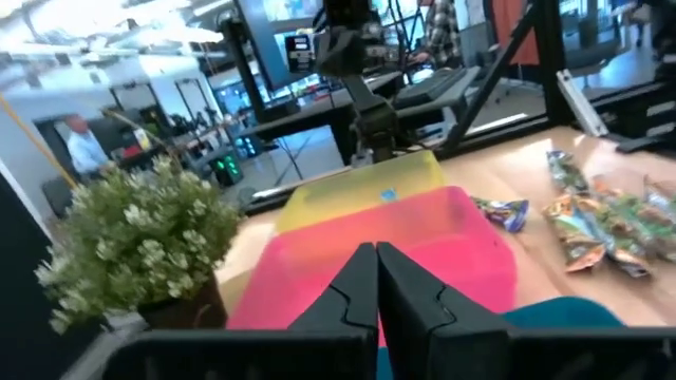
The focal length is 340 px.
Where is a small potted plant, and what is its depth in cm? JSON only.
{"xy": [149, 227], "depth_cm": 32.0}
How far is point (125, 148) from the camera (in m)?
3.928
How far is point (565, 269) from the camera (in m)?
0.333
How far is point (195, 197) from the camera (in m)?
0.368
